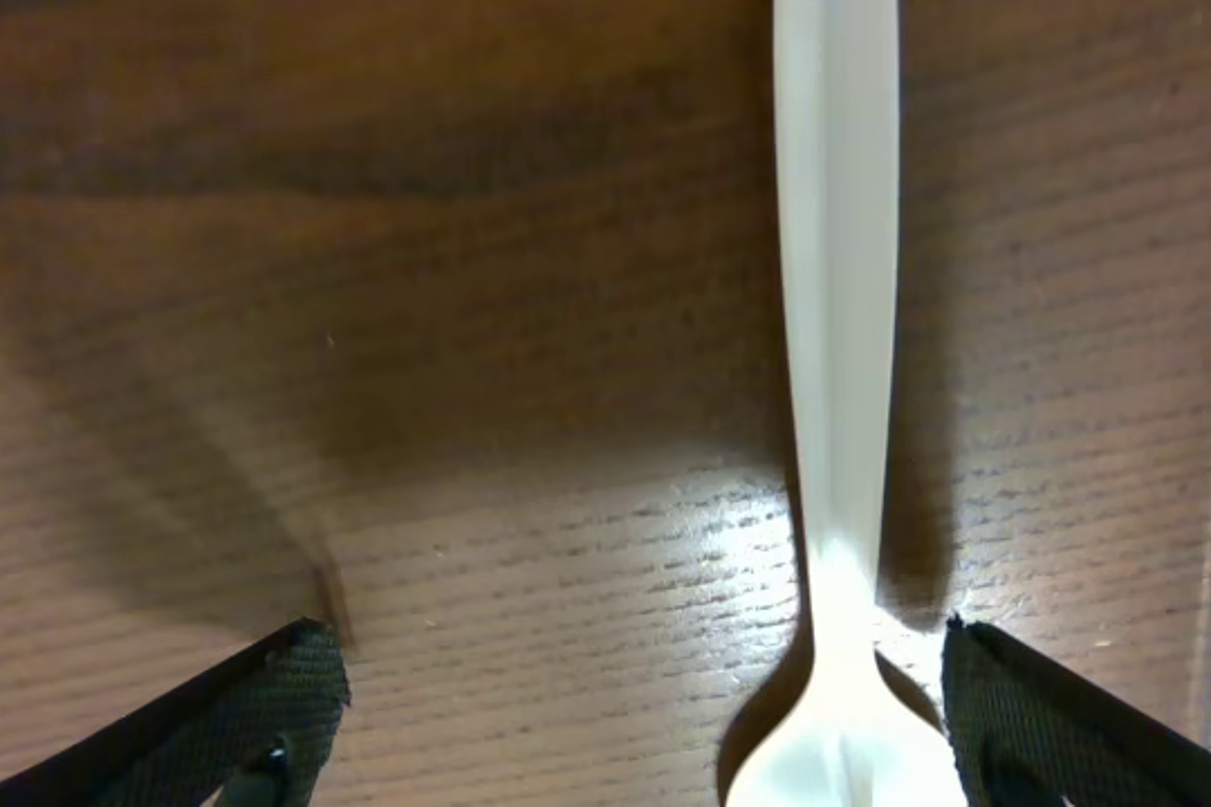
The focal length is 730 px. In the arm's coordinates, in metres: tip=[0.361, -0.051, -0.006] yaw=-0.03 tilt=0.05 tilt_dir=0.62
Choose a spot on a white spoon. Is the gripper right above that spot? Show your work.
White spoon: at (855, 752)
Where the gripper would land: (625, 629)
Gap right in the picture ≈ 0.034 m
Gap up in the picture ≈ -0.021 m
Picture right, in the arm's axes = (cos(yaw), sin(yaw)) = (cos(-0.03), sin(-0.03)) = (1.000, -0.030)
Picture up, in the arm's axes = (-sin(yaw), cos(yaw)) = (0.030, 1.000)
Move = gap right × picture right + gap up × picture up = 0.034 × (1.000, -0.030) + (-0.021) × (0.030, 1.000) = (0.033, -0.022) m
Goal = tip + move = (0.361, -0.051) + (0.033, -0.022) = (0.394, -0.073) m
Length of the move = √(0.033² + (-0.022)²) = 0.040 m
Lined up (within 0.02 m)? 0.040 ≥ 0.02, so no
